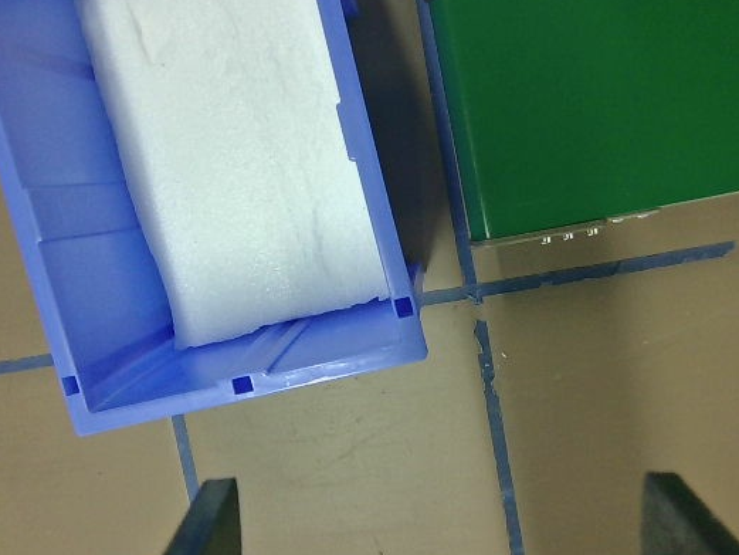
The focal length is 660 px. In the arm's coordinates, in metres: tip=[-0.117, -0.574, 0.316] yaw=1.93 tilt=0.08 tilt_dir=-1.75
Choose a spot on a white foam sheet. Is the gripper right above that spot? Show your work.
White foam sheet: at (204, 36)
Spot straight below the gripper: (436, 302)
Gap right in the image ≈ -0.151 m
Gap up in the image ≈ 0.186 m
Image right, in the arm's axes = (cos(yaw), sin(yaw)) = (cos(1.93), sin(1.93)) = (-0.352, 0.936)
Image up, in the arm's axes = (-sin(yaw), cos(yaw)) = (-0.936, -0.352)
Move = gap right · image right + gap up · image up = -0.151 · (-0.352, 0.936) + 0.186 · (-0.936, -0.352) = (-0.121, -0.207) m
New position = tip + move = (-0.117, -0.574) + (-0.121, -0.207) = (-0.238, -0.781) m
Length of the move = √((-0.121)² + (-0.207)²) = 0.240 m
Lined up (within 0.02 m)? 0.240 ≥ 0.02, so no
